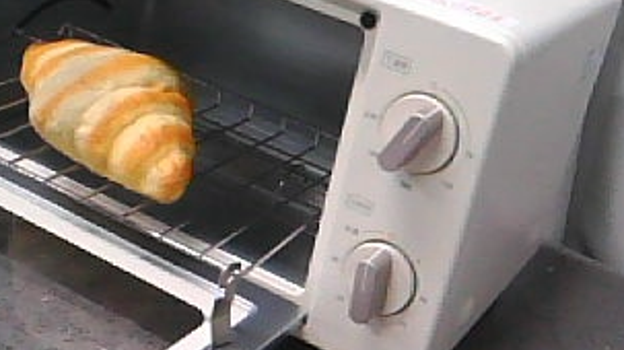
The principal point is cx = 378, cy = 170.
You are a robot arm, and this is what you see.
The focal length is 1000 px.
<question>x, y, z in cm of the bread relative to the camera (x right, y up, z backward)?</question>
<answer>[-13.0, 3.0, -49.3]</answer>
